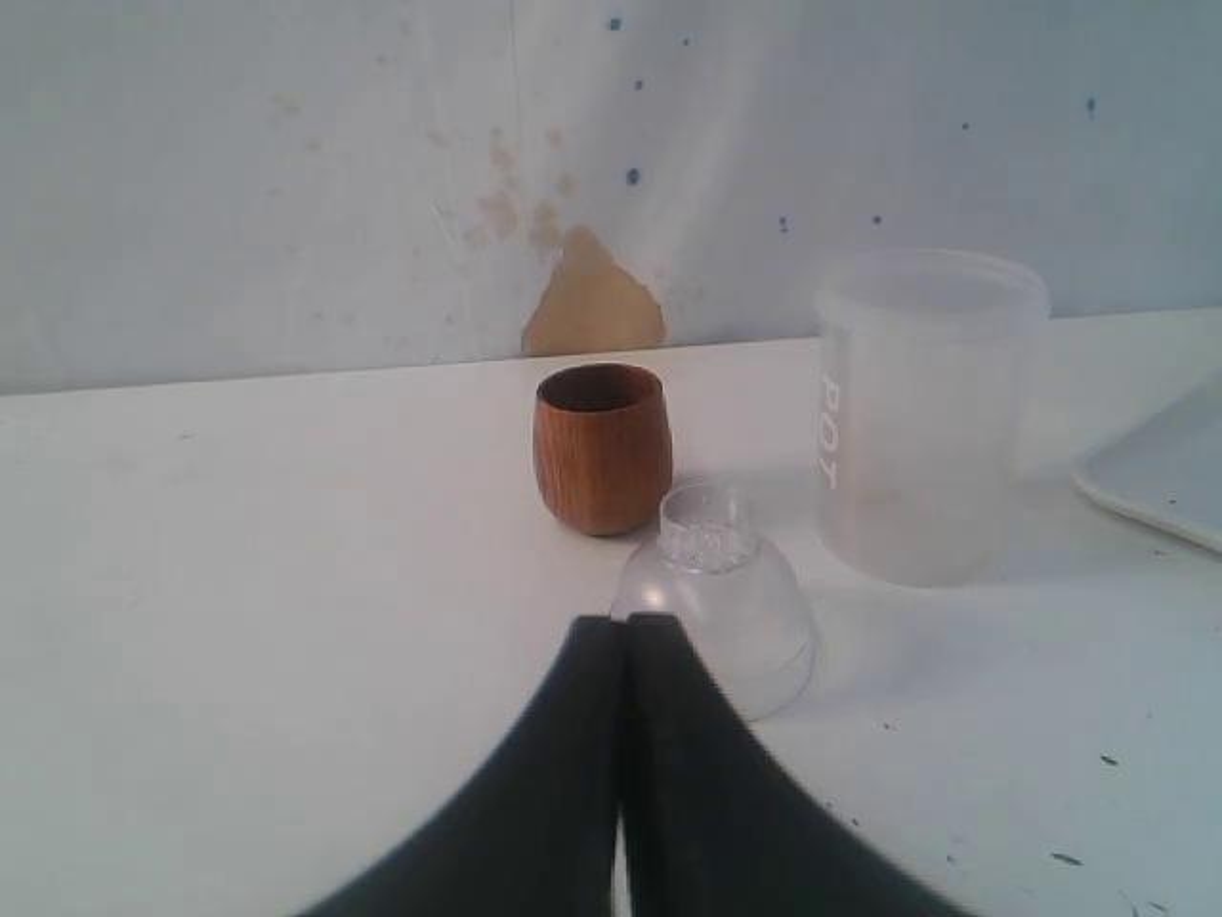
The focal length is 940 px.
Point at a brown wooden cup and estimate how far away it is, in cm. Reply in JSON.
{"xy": [606, 446], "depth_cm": 47.2}
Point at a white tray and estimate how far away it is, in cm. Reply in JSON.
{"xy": [1165, 469], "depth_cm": 53.4}
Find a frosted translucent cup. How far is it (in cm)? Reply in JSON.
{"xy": [930, 409], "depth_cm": 41.4}
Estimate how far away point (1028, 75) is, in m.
0.693
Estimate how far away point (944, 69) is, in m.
0.687
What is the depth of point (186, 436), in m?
0.657
